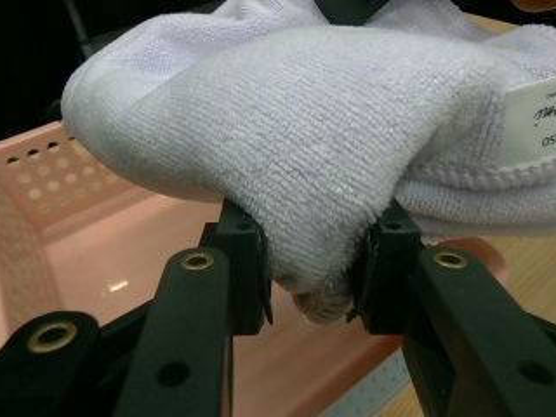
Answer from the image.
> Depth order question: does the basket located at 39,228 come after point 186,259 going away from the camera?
Yes.
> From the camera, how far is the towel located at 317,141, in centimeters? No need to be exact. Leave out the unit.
9
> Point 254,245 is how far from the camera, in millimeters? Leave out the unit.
80
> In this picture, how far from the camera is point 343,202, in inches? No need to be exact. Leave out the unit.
3
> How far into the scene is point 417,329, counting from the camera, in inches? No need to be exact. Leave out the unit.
3
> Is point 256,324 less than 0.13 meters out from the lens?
Yes.
